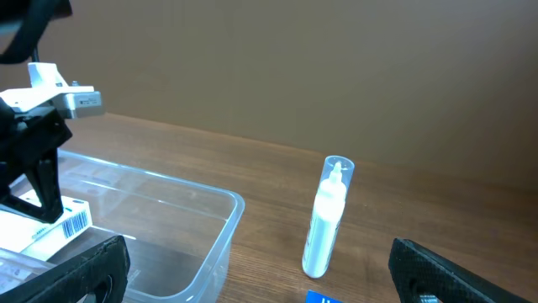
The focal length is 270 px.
In a sideways sweep starting at the far left edge of the camera view, does the gripper line up with the bottle @ [337, 173] before or after its current spot? Return JSON.

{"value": "after"}

If this image were projected onto a see-through screen, is the container @ [171, 257] on the left or right for viewers on the projector's side? Return JSON.

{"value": "left"}

If the left side of the image is trimmed away right up to the gripper, is the bottle @ [337, 173] removed? Return JSON.

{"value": "no"}

